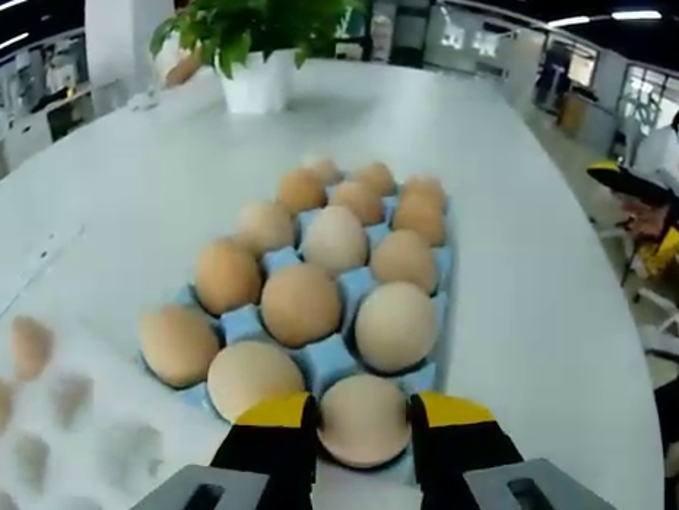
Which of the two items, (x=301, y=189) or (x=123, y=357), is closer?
(x=123, y=357)

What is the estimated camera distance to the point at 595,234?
0.30 meters

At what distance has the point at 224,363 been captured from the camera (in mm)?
116

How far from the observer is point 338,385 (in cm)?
10.9

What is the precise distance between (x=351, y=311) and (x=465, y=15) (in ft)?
22.85

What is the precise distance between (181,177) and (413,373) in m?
0.34

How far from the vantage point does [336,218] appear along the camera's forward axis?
187 mm

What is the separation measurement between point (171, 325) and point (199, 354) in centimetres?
1.9

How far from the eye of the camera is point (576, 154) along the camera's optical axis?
3.15m

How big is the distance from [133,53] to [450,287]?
3.20 meters

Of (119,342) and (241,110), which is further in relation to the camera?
(241,110)

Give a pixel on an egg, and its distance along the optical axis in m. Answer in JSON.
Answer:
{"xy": [364, 420], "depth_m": 0.096}

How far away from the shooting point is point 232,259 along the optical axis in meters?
0.16

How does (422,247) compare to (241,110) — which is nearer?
(422,247)

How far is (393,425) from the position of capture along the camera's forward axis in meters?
0.10

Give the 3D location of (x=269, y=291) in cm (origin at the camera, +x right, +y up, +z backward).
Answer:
(-3.4, -1.8, -14.8)

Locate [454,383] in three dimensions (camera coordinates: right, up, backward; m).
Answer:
(0.068, -0.077, -0.164)

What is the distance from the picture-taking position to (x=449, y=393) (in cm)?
15.8
